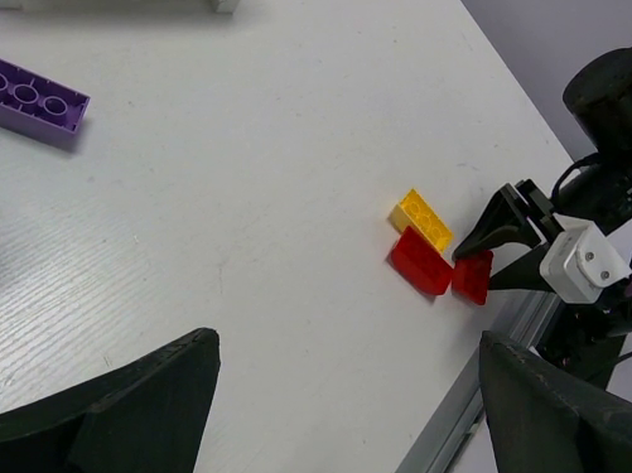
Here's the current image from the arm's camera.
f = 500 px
<question>If a depth cutoff kept only the closer of the purple brick at pixel (x=18, y=100) and the red lego at pixel (x=416, y=260), would the purple brick at pixel (x=18, y=100) be kept?</question>
<answer>yes</answer>
<question>If the purple brick at pixel (x=18, y=100) is tapped gently on its right side as the camera sees it, so it shifts a bit, are the red lego at pixel (x=416, y=260) and the purple brick at pixel (x=18, y=100) further apart or closer together afterwards?</question>
<answer>further apart</answer>
<question>If a pointer landed on the red lego at pixel (x=416, y=260) when it was meant for the purple brick at pixel (x=18, y=100), which direction would correct it, left or right?</question>
<answer>left</answer>
